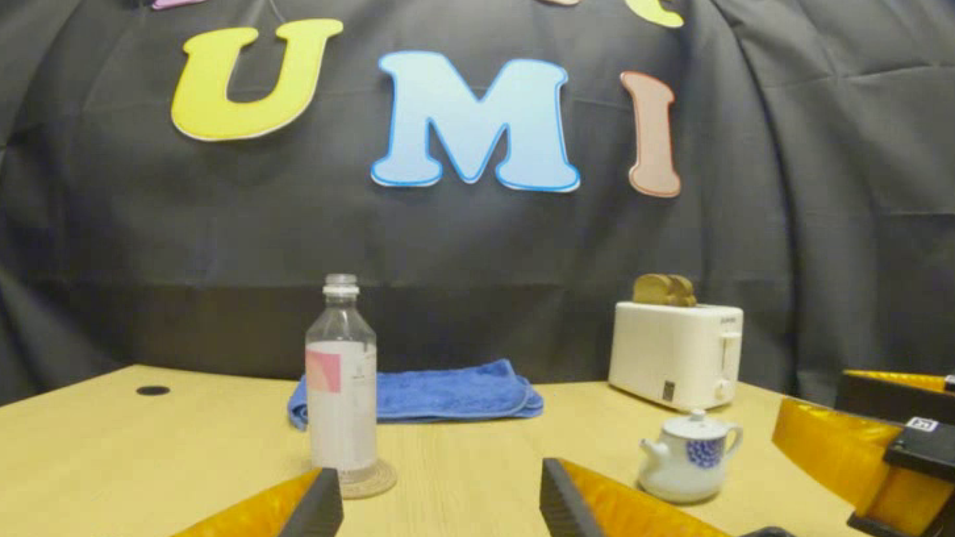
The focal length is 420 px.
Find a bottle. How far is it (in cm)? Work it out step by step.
Location: (337, 337)
Edges: (305, 378), (375, 377)
Apparent span = sqrt((375 - 305)**2 + (378 - 377)**2) = 70 px
Real span ~ 6.2 cm
Distance from the camera = focal length * real span / apparent span = 420 * 6.2 / 70 = 37.2 cm
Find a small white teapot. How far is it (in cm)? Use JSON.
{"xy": [682, 475], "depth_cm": 27.0}
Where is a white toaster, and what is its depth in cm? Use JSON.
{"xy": [675, 354], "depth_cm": 53.2}
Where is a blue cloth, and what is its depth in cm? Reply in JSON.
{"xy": [471, 394], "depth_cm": 58.6}
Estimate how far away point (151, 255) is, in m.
0.67
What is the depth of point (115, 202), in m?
0.66
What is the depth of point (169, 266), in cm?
67.8
